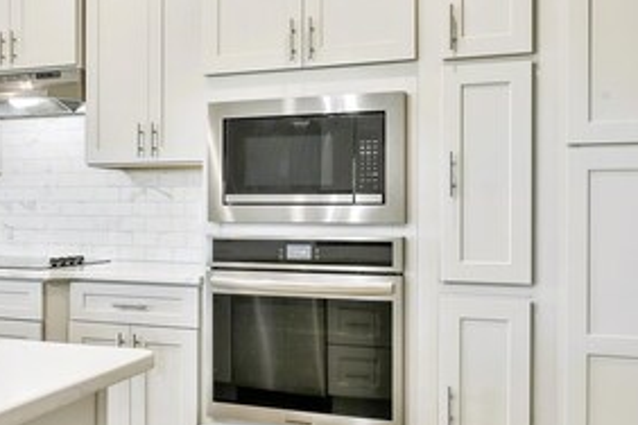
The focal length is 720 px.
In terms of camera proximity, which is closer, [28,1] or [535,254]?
[535,254]

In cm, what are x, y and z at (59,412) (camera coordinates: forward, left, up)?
(106, 39, -30)

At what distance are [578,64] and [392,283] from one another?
959 mm

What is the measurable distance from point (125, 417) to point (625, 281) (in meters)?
1.96

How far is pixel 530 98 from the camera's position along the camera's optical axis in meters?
2.49

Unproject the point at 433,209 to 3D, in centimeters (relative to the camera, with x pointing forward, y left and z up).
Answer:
(261, -40, 1)

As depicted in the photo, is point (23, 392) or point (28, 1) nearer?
point (23, 392)

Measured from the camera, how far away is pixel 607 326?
239cm

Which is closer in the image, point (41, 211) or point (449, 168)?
point (449, 168)

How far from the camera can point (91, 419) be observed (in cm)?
113

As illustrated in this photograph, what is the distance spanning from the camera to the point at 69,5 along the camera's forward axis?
3.28 metres

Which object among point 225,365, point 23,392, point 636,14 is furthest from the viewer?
point 225,365

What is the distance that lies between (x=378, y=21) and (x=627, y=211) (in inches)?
42.2

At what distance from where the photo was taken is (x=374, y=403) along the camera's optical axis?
2646 millimetres

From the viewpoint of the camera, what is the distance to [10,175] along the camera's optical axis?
3839 mm

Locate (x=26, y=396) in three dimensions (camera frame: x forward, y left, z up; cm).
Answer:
(92, 38, -24)

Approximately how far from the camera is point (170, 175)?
3.50 meters

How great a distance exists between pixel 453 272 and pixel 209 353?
3.32ft

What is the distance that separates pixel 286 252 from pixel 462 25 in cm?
104

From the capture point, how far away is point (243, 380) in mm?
2806

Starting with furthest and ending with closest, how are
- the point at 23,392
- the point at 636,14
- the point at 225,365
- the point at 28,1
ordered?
the point at 28,1
the point at 225,365
the point at 636,14
the point at 23,392

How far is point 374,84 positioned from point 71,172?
183 centimetres

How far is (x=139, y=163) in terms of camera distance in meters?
3.24
